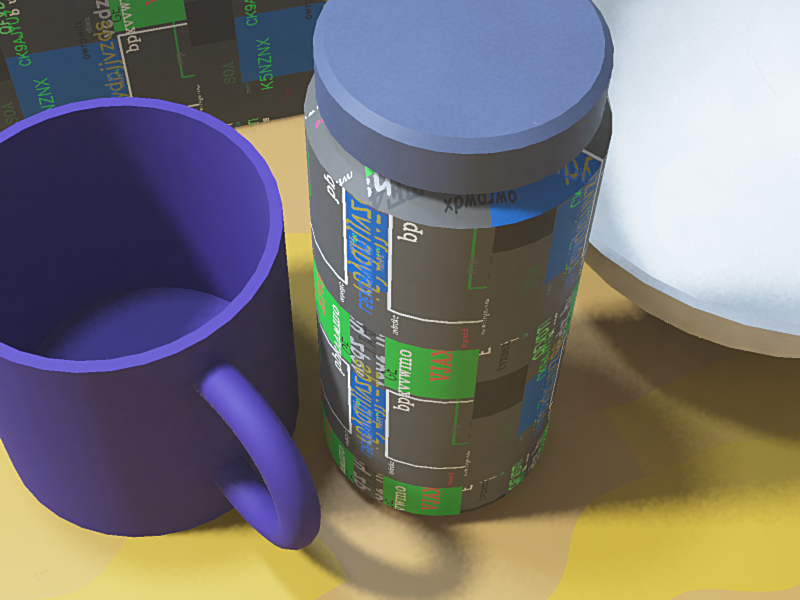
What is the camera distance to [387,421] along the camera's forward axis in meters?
0.303

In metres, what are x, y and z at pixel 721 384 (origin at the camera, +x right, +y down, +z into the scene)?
(0.094, 0.025, 0.369)

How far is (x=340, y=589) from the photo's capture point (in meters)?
0.330

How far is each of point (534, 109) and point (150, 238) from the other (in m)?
0.164

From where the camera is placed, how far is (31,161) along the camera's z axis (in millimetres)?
323

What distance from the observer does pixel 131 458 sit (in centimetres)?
30.4

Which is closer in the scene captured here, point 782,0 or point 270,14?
point 270,14

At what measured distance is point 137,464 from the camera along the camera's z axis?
306mm

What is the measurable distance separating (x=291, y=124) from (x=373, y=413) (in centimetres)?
15.4

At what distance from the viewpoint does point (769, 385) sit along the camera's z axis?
36.9cm

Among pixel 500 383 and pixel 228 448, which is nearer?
pixel 500 383

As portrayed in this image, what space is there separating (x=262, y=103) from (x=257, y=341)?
5.63 inches

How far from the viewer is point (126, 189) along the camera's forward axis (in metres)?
0.345

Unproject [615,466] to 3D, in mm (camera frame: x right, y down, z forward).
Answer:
(60, 46, 352)

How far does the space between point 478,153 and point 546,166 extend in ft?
0.053

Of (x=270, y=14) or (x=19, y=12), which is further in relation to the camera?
(x=270, y=14)

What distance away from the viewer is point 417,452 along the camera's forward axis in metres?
0.310
